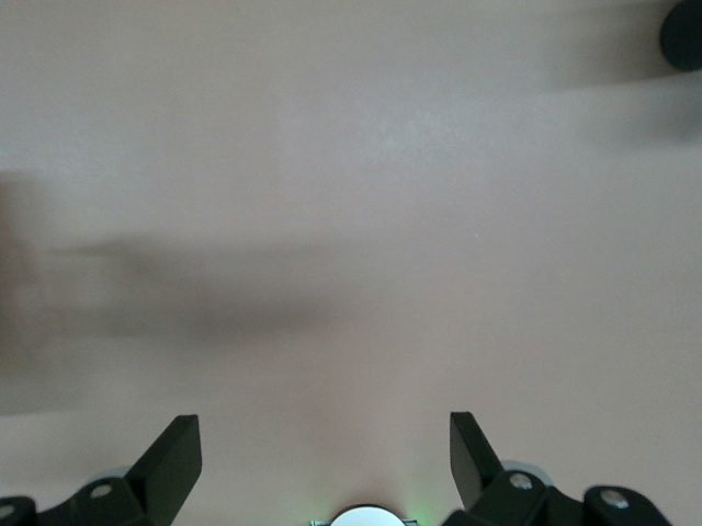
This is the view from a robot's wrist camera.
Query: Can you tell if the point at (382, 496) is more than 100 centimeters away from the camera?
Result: No
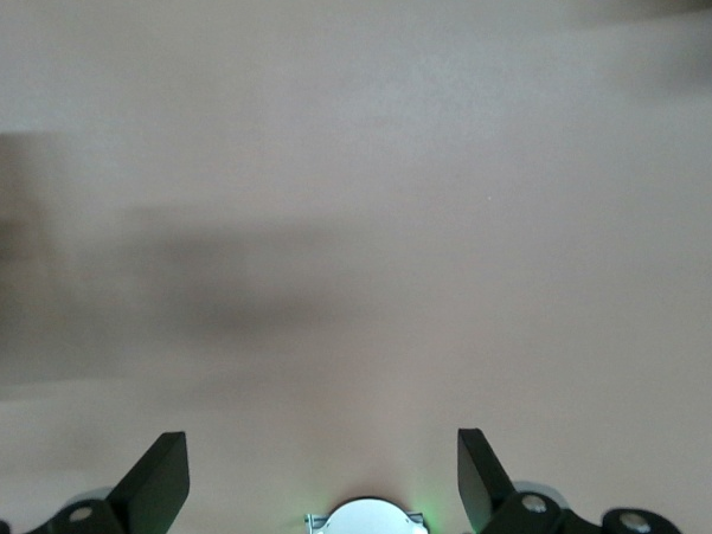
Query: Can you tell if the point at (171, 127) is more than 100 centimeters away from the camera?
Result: No
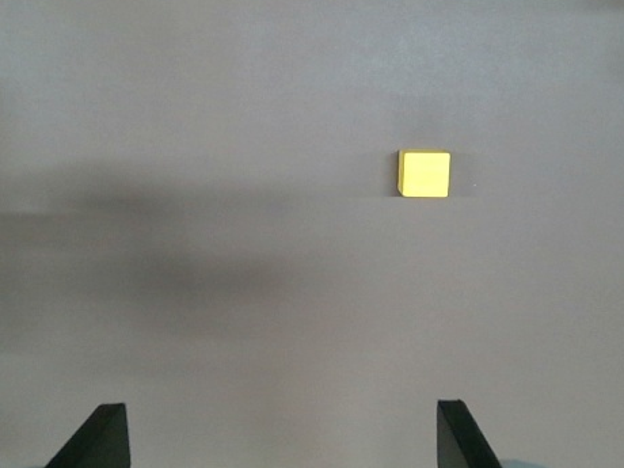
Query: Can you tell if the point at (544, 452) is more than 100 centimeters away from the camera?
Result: No
